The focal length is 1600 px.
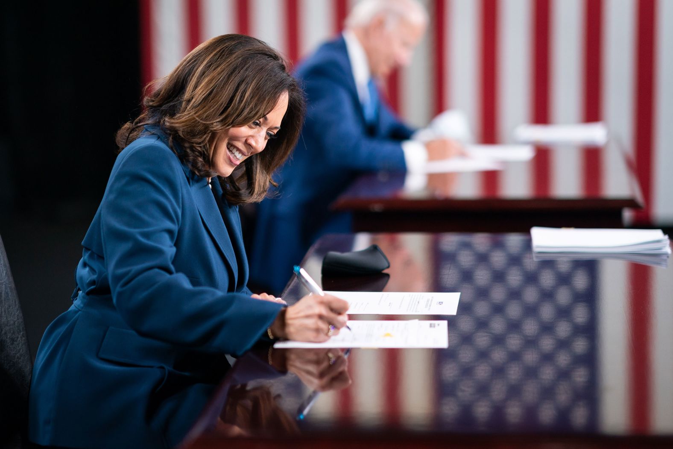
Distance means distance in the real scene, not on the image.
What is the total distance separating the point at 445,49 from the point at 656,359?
8733 millimetres

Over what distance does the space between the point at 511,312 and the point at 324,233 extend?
4014 millimetres

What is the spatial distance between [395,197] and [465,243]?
1026 mm

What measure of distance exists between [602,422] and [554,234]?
86.7 inches

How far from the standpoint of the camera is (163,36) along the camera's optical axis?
11.1 meters

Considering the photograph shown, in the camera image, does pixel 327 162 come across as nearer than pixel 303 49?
Yes

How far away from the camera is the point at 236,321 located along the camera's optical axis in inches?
93.4

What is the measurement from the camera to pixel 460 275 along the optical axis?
337 cm

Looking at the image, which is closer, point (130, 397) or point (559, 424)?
point (559, 424)

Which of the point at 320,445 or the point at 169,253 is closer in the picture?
the point at 320,445

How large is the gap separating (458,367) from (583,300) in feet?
2.49

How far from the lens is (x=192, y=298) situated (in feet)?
7.77

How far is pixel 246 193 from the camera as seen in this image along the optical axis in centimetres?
332

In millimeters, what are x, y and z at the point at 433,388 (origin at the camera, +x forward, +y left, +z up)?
(2068, -125, -213)

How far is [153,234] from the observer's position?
8.19 ft

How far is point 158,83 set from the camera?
3.03 m

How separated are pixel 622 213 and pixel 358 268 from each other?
1632 mm

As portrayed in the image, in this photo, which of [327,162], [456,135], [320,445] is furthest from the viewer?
[456,135]

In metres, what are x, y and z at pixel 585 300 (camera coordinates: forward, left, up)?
(2.92, -0.45, -0.14)

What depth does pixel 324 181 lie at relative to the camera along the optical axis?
6770mm

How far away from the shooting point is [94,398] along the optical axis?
261 centimetres

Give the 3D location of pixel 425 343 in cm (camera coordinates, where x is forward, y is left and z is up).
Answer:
(246, -14, -18)

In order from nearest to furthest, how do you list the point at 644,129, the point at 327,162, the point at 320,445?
the point at 320,445
the point at 327,162
the point at 644,129
